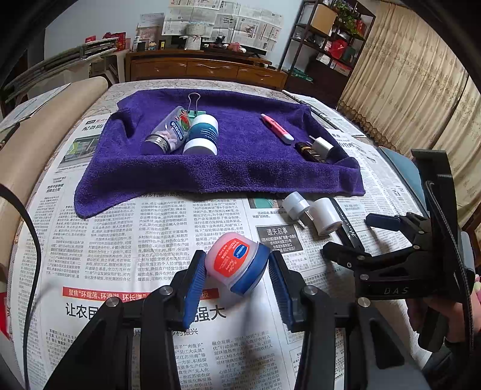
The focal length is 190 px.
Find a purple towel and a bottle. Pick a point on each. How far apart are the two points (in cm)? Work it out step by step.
Purple towel: pixel (252, 160), depth ≈ 17.0 cm
Bottle: pixel (236, 260), depth ≈ 10.1 cm
Gap across the image ≈ 7.6 cm
Depth gap = 17.0 - 10.1 = 6.9 cm
Straight-line distance = √(gap across the image² + depth gap²) = √(7.6² + 6.9²) = 10.3 cm
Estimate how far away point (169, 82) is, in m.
0.38
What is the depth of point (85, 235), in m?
0.12
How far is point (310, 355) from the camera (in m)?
0.04
